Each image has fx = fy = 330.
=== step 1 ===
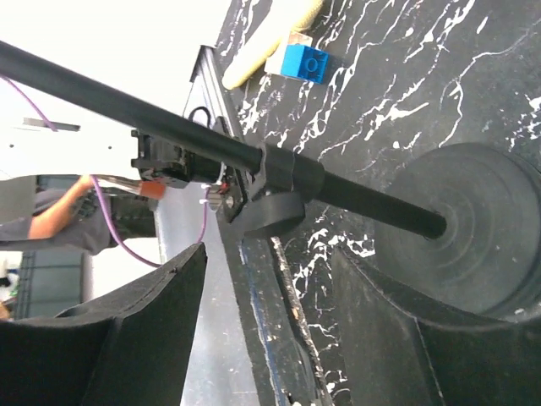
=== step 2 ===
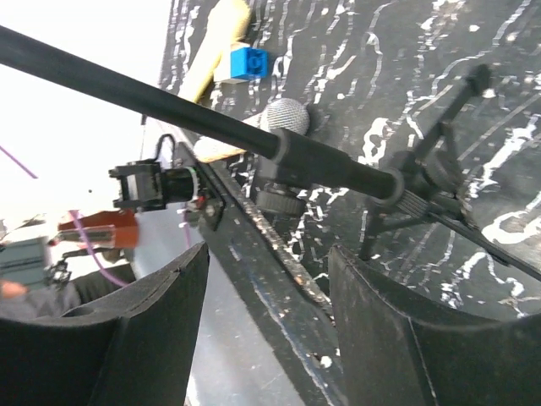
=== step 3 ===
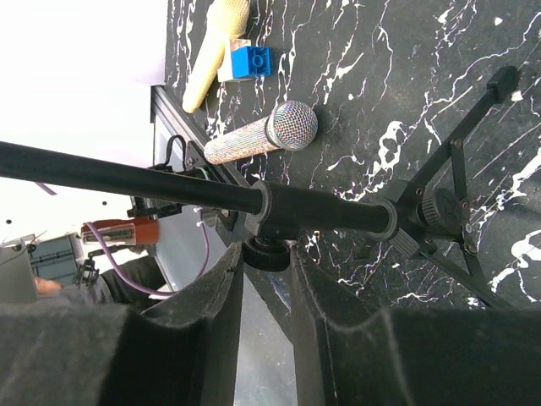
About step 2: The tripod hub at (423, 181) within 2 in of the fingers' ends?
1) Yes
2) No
2)
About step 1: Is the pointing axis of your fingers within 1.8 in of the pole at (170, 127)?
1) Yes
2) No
2)
